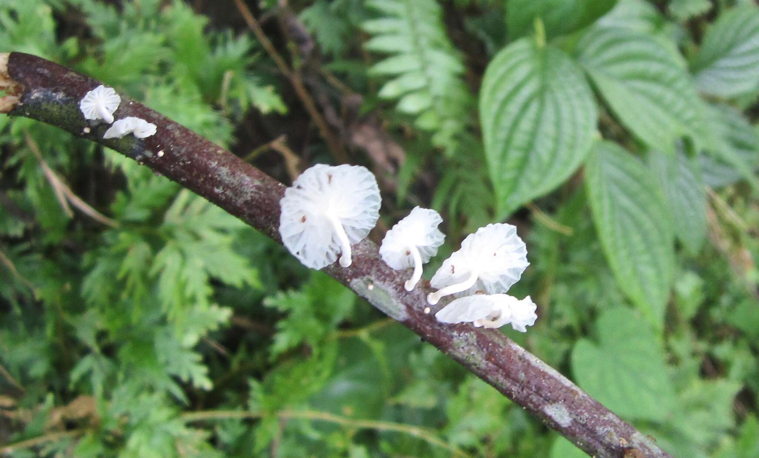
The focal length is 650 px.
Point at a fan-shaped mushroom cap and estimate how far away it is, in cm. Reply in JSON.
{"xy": [328, 213], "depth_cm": 10.8}
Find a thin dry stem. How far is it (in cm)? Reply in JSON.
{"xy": [66, 191], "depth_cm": 19.6}
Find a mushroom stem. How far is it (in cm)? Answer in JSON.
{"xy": [342, 242], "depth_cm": 11.0}
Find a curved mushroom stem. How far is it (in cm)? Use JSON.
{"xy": [453, 289], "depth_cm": 11.2}
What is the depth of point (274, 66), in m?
0.255
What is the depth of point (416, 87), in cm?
23.6
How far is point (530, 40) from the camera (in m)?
0.233
